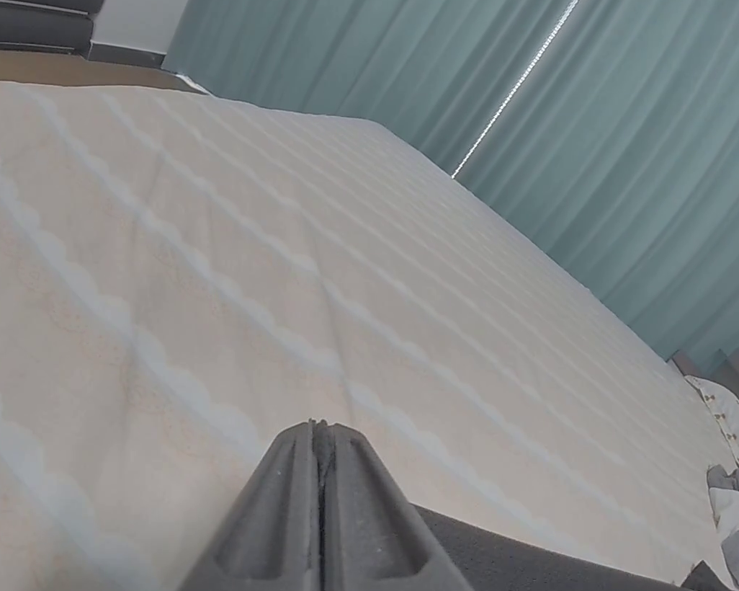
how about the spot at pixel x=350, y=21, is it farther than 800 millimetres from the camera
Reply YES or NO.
YES
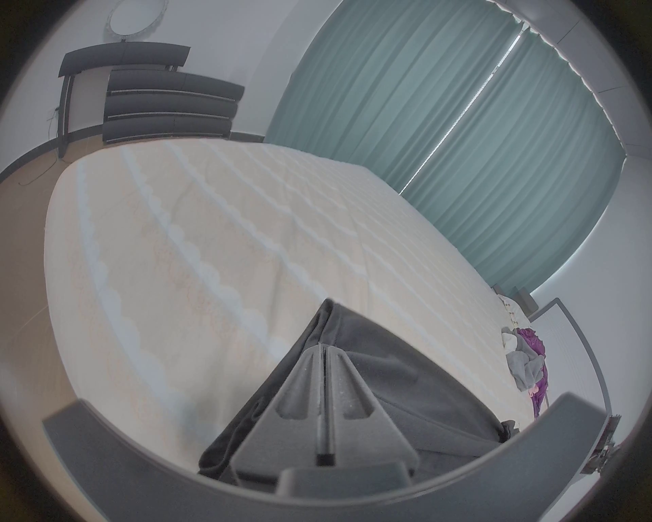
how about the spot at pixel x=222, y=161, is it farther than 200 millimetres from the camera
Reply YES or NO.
YES
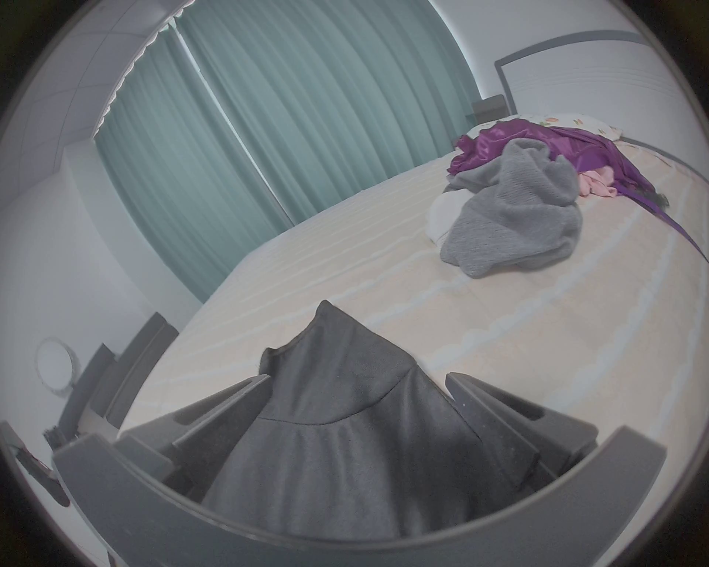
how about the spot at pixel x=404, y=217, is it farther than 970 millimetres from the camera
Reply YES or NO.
NO
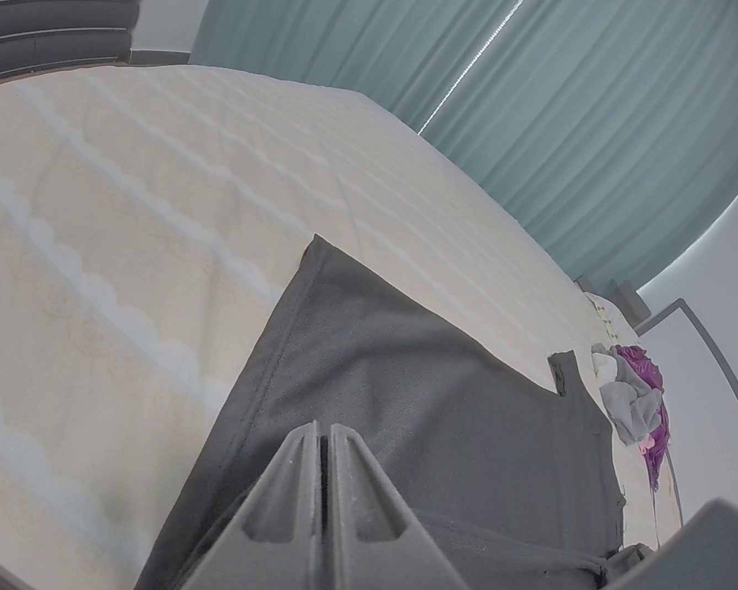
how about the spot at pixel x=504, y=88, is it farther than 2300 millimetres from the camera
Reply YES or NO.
NO
